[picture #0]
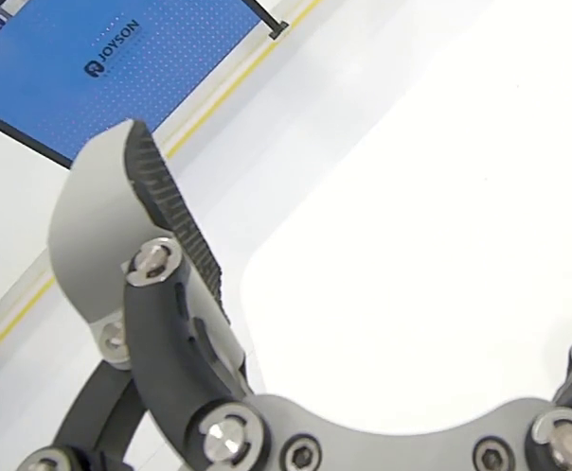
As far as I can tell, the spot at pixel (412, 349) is 37.3 centimeters from the camera.
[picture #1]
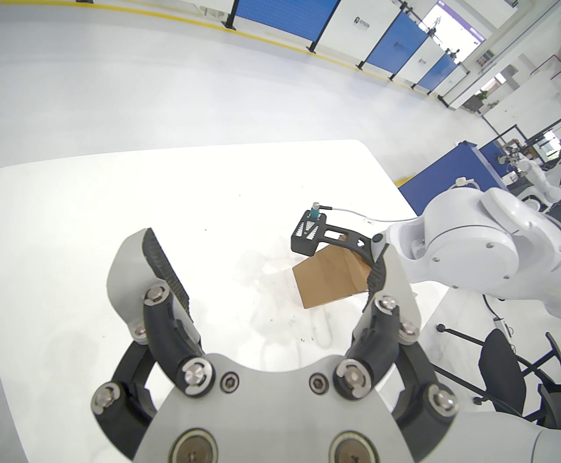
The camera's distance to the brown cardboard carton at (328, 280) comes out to 33.0 centimeters.
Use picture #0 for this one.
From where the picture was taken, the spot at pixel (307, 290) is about 49.4 centimeters away.
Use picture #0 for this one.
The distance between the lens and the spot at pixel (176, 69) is 287.7 centimeters.
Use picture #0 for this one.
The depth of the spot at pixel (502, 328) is 32.3 centimeters.
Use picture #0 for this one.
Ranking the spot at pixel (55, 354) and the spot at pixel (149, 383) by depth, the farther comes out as the spot at pixel (55, 354).
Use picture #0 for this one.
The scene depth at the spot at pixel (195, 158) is 269.2 centimeters.
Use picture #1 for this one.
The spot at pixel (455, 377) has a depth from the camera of 109.4 centimeters.
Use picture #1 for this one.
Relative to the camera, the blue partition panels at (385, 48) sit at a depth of 364.4 centimeters.
